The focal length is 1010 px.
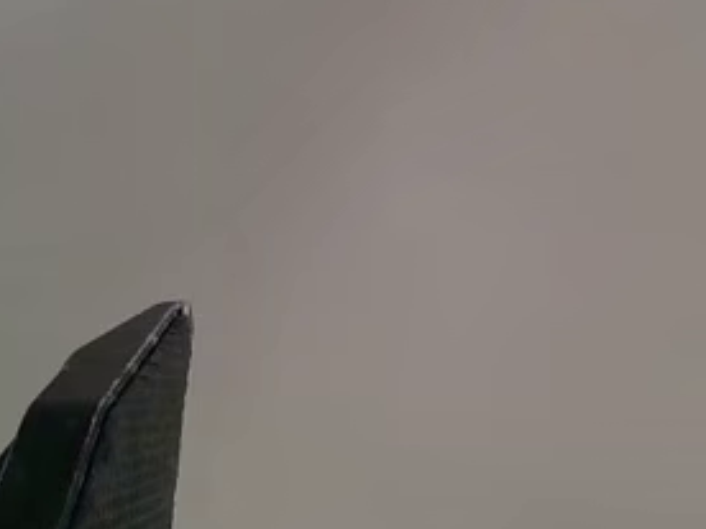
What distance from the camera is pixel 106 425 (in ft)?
0.264

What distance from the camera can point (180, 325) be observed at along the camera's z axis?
10.3 cm

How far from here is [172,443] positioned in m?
0.099

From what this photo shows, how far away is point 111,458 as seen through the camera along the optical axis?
0.080 metres

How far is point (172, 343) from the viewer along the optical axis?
0.099 metres
